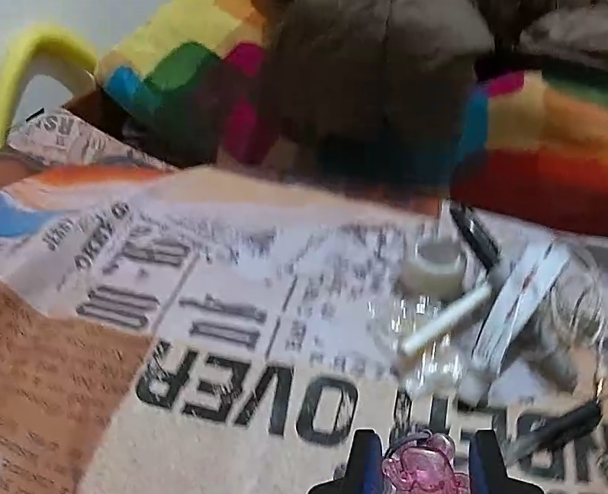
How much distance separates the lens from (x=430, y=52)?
315 mm

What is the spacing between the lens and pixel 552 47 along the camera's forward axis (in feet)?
1.348

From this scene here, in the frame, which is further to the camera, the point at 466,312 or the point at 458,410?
the point at 466,312

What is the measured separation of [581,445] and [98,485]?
248 mm

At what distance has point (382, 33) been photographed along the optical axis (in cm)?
32.6

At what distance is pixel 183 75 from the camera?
59.3 centimetres

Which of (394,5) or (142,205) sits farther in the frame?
(142,205)

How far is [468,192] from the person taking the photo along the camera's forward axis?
0.432 metres

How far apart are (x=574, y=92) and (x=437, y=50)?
19.6 cm

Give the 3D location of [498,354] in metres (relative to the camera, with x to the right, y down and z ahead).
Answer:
(0.097, 0.053, 0.217)

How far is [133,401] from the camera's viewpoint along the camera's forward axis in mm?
230

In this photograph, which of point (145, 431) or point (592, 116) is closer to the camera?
point (145, 431)

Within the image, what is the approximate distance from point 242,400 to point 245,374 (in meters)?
0.016

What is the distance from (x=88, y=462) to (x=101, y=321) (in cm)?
9.7

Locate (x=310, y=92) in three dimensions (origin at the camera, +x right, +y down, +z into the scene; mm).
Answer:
(0, -128, 377)

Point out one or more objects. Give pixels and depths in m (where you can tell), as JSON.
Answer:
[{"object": "pink translucent bear charm", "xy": [425, 483]}, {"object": "brown jacket", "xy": [389, 12], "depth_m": 0.326}, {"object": "newsprint bedspread", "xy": [244, 371], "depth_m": 0.245}, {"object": "white tube", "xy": [519, 302], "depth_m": 0.232}, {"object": "tape roll", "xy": [439, 264], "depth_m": 0.270}]

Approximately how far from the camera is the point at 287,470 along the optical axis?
0.198m

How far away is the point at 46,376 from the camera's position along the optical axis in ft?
0.805
